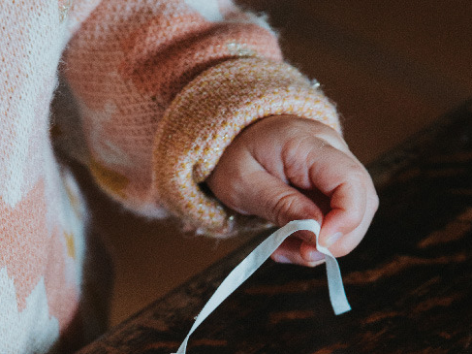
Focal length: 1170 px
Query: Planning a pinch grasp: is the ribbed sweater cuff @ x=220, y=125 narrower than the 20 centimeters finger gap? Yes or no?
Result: yes
